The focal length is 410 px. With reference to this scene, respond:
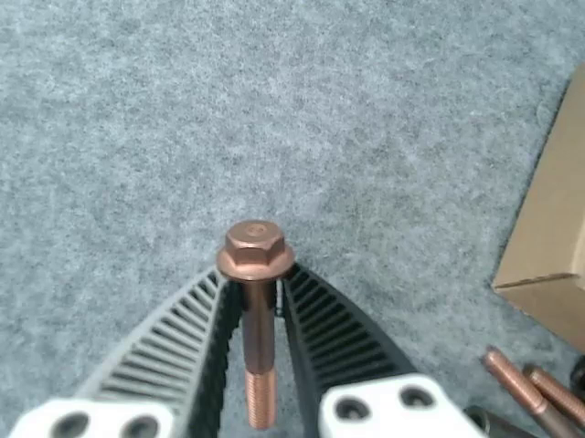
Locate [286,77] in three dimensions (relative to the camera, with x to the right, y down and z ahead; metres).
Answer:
(-0.002, -0.068, 0.195)

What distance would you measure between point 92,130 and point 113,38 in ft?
0.158

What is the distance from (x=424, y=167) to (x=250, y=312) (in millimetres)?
118

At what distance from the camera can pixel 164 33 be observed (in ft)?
0.624

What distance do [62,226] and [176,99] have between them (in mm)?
71

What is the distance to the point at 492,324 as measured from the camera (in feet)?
0.579

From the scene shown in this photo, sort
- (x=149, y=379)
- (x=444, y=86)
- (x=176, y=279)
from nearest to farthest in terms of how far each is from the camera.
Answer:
(x=149, y=379) < (x=176, y=279) < (x=444, y=86)

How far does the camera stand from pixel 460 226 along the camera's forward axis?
18.8 centimetres

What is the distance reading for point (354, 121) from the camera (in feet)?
0.636

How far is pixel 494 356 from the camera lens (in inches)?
6.60

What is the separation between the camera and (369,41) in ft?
0.685

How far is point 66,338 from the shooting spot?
0.466 ft

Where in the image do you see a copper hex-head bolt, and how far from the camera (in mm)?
(258, 315), 117 mm

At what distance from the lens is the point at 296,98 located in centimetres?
19.2

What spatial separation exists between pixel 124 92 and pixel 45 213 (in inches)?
2.40

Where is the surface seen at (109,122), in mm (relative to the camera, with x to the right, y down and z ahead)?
(-74, -40, 169)

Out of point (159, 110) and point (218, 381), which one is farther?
point (159, 110)

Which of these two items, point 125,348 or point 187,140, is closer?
point 125,348
